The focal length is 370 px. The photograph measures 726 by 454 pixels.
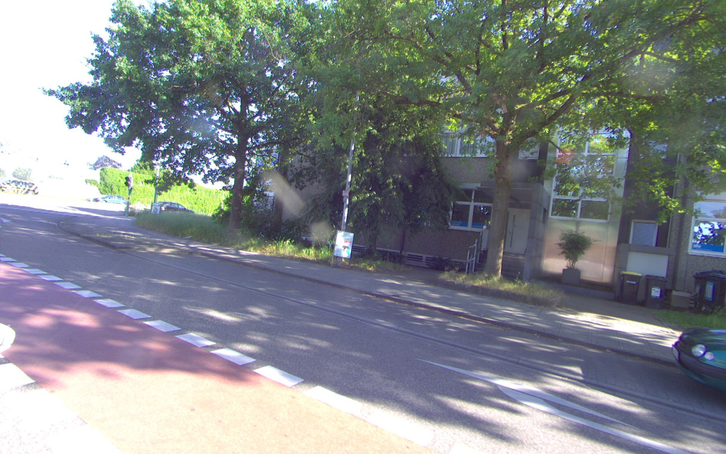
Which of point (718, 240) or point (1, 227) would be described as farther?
point (718, 240)

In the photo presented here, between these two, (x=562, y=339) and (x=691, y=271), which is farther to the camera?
(x=691, y=271)

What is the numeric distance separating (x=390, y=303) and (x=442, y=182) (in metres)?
8.47

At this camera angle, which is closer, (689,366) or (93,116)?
(689,366)

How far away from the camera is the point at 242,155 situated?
17.3 metres

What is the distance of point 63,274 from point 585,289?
1554 cm

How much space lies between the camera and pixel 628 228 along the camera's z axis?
16438 millimetres

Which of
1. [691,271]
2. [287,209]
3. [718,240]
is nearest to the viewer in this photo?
[691,271]

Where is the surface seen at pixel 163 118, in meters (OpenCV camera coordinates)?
(-8.47, -4.79, 15.69)

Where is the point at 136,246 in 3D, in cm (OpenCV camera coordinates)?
(-756, 30, 1239)

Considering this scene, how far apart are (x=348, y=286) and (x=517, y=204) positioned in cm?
1287

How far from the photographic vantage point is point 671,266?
15231 mm

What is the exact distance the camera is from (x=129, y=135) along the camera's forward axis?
1610 centimetres

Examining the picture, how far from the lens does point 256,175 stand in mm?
22812

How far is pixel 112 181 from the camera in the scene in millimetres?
61570

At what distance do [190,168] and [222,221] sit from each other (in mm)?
3211

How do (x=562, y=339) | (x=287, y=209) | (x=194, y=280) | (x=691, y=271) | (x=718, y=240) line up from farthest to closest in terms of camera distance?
(x=287, y=209) > (x=718, y=240) > (x=691, y=271) > (x=194, y=280) > (x=562, y=339)

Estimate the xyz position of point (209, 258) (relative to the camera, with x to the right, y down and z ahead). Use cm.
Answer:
(-518, 67, 1246)

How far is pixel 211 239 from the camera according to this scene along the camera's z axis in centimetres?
1653

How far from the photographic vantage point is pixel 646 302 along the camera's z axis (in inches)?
497

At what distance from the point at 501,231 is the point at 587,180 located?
6.28 meters

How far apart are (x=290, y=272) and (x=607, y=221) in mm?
18454

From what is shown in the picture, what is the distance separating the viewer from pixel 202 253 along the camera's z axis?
503 inches
